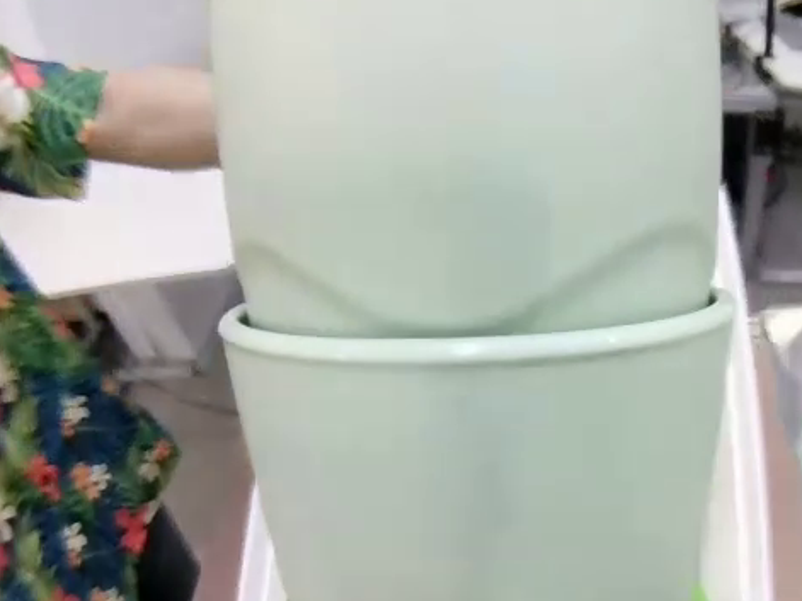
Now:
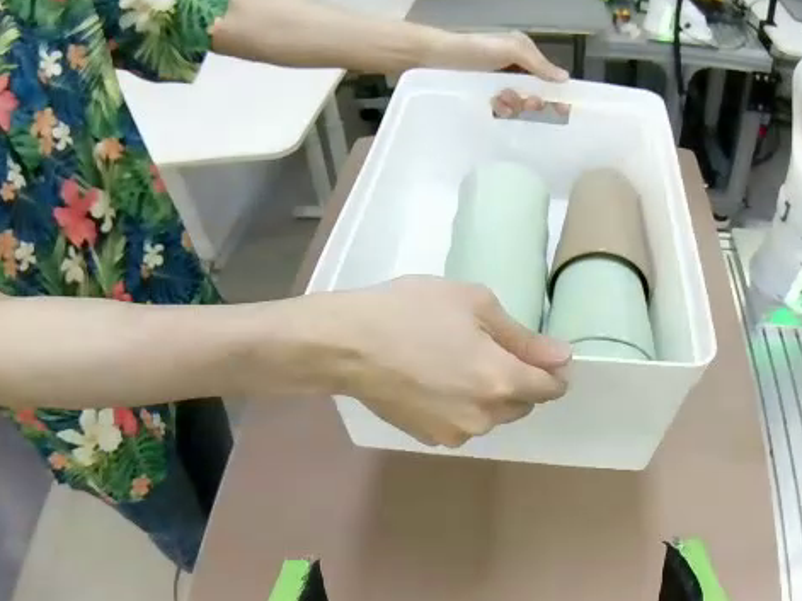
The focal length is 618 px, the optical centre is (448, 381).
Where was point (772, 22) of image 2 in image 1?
[770, 55]
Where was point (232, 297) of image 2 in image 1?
[219, 401]
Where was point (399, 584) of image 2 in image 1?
out of view
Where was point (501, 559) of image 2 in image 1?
out of view
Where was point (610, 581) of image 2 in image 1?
out of view
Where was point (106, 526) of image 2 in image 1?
out of view
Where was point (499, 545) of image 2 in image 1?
out of view
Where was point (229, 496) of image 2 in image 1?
out of view
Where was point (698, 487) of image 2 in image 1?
out of view
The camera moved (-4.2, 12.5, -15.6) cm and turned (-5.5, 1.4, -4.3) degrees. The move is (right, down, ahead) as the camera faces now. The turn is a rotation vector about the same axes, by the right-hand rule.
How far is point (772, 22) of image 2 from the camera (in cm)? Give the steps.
In image 1: (770, 55)
Lens distortion: too large to triangulate
Estimated depth ≈ 167.3 cm
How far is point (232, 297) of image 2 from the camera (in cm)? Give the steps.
In image 1: (219, 401)
Lens distortion: too large to triangulate
Estimated depth ≈ 218.6 cm
